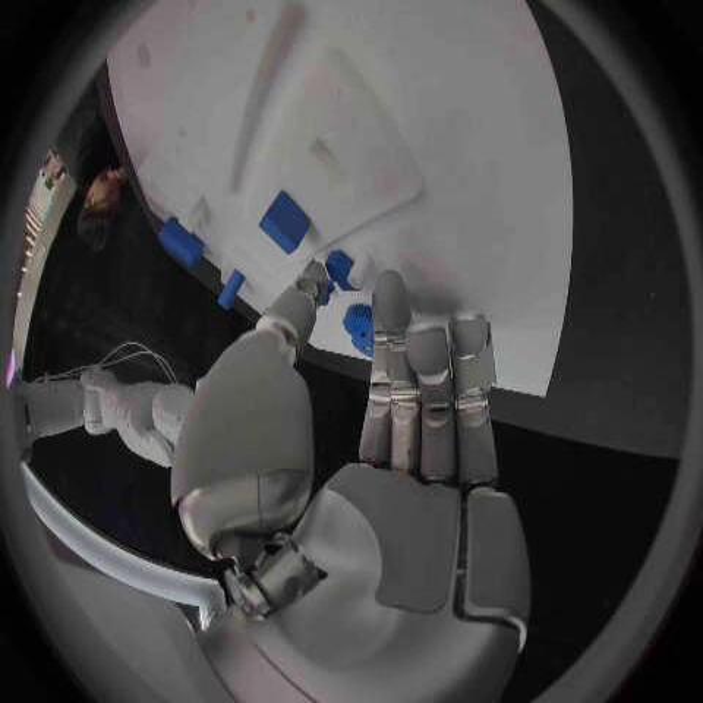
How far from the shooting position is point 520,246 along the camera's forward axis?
0.197 feet

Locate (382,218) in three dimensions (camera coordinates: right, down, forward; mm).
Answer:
(14, -51, 86)

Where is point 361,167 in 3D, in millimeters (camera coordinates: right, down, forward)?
(3, -54, 61)

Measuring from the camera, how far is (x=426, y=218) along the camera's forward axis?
0.247 feet

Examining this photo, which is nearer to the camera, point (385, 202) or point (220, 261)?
point (385, 202)

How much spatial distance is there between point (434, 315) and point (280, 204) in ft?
0.350

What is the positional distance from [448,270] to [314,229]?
74mm

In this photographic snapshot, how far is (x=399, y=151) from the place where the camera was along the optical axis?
53 millimetres

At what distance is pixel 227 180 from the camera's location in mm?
91

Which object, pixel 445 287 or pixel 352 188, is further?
pixel 445 287

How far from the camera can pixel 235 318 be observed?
65.7 centimetres

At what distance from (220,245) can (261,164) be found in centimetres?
16.8

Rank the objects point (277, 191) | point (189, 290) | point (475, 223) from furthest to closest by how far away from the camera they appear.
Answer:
point (189, 290) → point (277, 191) → point (475, 223)

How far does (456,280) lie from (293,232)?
0.282 feet

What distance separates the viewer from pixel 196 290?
54.5 centimetres

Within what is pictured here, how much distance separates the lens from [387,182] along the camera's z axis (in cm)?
6.2

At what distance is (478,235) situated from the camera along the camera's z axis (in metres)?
0.068

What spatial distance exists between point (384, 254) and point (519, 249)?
6.8 centimetres

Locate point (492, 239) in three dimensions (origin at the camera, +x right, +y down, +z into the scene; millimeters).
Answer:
(58, -38, 65)

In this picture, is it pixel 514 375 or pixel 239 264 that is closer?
pixel 514 375

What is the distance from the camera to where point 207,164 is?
83mm

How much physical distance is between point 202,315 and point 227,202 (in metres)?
0.621

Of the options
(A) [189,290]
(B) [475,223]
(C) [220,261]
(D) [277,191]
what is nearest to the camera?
(B) [475,223]
